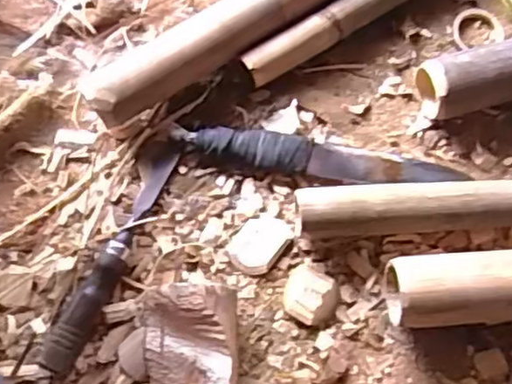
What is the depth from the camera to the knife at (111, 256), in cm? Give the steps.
Opposite edges: (177, 146), (48, 372)
True size across the line of sight ≈ 22.1 cm
Size in the image = √((177 - 48)² + (372 - 146)²) = 260 px
Focal length ≈ 630 px
Distance = focal length × true size / size in the image = 630 × 22.1 / 260 = 53.5 cm
